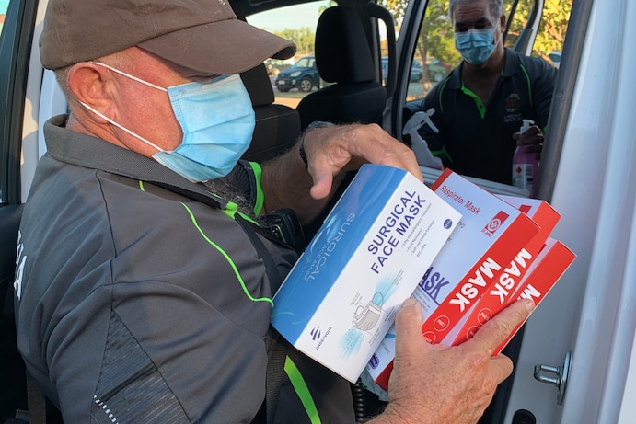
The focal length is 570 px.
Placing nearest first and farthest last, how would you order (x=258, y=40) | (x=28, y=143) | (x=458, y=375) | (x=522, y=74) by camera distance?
(x=458, y=375), (x=258, y=40), (x=28, y=143), (x=522, y=74)

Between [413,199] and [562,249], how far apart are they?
278mm

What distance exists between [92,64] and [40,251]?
0.39m

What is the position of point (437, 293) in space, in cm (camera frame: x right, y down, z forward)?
(23, 15, 107)

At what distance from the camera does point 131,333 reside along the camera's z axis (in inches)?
37.1

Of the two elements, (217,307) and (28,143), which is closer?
(217,307)

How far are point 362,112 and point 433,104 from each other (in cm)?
42

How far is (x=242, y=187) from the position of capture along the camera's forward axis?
1.85 m

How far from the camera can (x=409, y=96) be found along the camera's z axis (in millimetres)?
4093

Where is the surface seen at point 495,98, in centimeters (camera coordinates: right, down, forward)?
(90, -57, 285)

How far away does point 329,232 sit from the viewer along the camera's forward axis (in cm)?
120

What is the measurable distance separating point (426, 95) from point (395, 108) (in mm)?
502

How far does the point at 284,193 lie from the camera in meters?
1.82

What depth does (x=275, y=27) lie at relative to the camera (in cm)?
399

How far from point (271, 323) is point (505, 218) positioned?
51 cm

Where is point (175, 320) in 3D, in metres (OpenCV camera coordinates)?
(-0.24, 0.19, 0.98)

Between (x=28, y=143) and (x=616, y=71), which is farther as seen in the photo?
(x=28, y=143)

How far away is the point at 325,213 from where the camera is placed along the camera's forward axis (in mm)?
1889

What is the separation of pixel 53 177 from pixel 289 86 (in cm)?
460

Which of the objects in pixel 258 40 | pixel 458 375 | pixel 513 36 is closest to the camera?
pixel 458 375

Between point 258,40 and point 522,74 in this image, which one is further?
point 522,74

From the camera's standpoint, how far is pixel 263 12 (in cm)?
366

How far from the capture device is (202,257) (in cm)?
109
